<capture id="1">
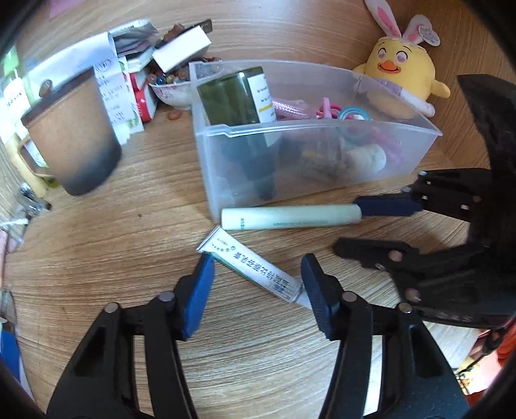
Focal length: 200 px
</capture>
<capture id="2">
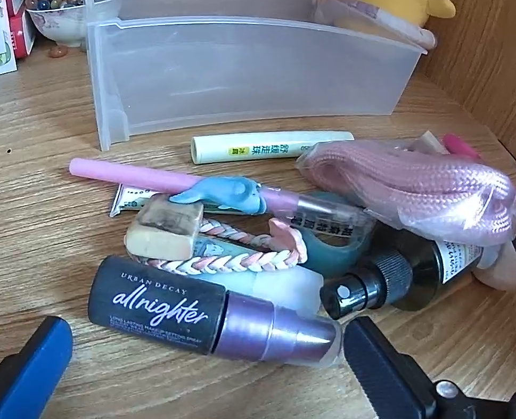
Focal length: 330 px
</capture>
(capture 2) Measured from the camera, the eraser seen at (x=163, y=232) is 4.2 in away.
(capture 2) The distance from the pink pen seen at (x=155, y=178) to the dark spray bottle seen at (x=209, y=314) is 2.7 in.
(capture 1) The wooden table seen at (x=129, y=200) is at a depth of 6.0 in.
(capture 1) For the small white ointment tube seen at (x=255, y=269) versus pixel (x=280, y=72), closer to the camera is the small white ointment tube seen at (x=255, y=269).
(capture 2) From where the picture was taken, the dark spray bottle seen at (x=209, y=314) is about 3.8 in away.
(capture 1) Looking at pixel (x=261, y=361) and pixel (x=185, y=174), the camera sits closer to pixel (x=261, y=361).
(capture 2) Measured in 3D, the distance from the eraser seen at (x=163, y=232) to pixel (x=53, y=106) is 6.5 in.
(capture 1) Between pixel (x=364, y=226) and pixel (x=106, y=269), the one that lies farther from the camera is pixel (x=364, y=226).
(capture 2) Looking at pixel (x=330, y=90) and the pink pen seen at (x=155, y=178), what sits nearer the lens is the pink pen seen at (x=155, y=178).
